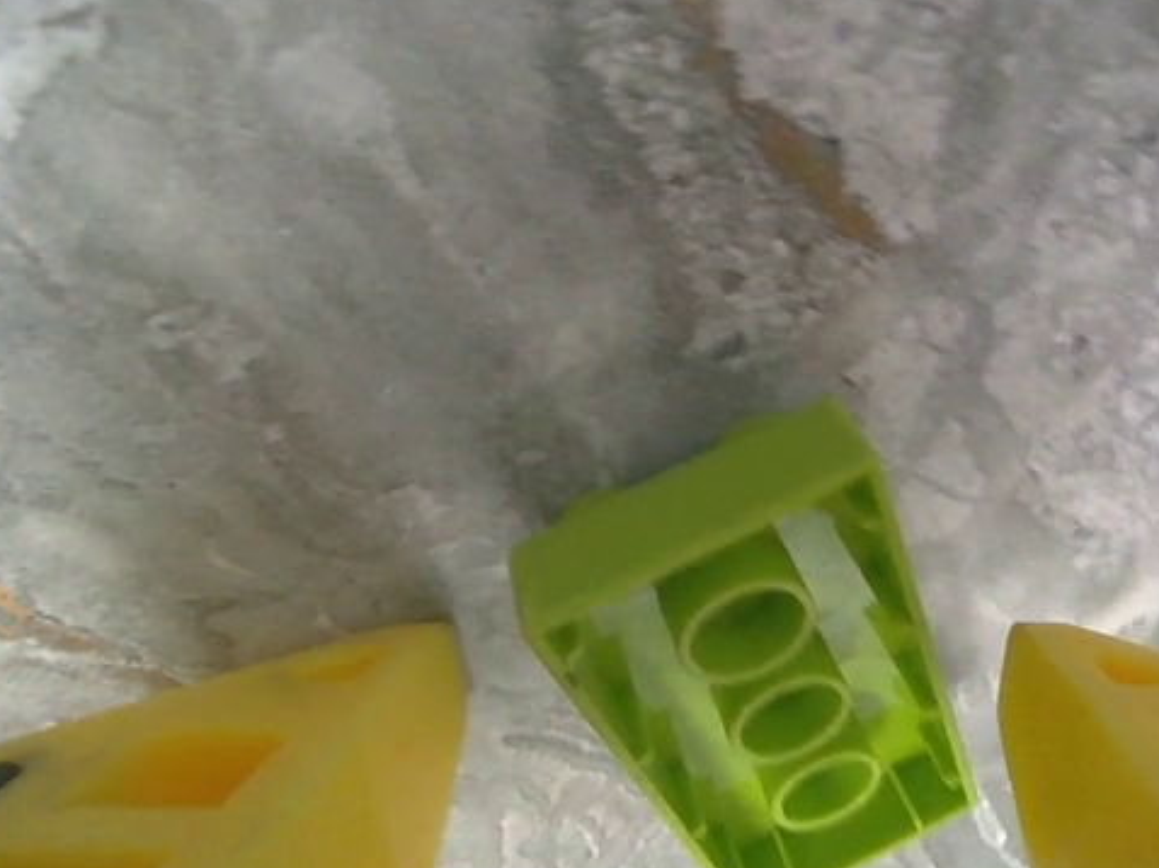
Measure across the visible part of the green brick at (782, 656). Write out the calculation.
Actual size: about 3.1 cm
Opposite edges: (605, 737), (917, 596)
Apparent size = sqrt((917 - 605)^2 + (737 - 596)^2) = 342 px
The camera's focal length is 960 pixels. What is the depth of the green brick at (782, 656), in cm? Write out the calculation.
Distance from the camera = focal length * actual size / apparent size = 960 * 3.1 / 342 = 8.7 cm
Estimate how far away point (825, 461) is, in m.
0.08
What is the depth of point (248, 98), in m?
0.06
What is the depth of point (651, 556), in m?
0.08
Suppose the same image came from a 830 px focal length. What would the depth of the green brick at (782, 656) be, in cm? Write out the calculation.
Distance from the camera = focal length * actual size / apparent size = 830 * 3.1 / 342 = 7.5 cm
